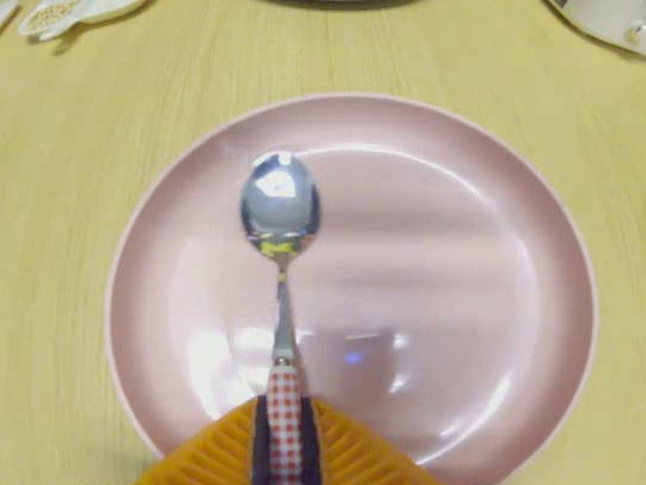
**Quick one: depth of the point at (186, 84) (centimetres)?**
About 20.6 centimetres.

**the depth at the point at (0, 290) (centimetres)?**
That's 15.4 centimetres.

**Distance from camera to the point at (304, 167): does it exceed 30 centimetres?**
nope

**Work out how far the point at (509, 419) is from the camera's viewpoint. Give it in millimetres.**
The point at (509, 419) sits about 134 millimetres away.

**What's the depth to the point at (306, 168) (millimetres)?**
I'd say 176 millimetres.

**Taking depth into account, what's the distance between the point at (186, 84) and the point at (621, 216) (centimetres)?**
approx 28.5 centimetres

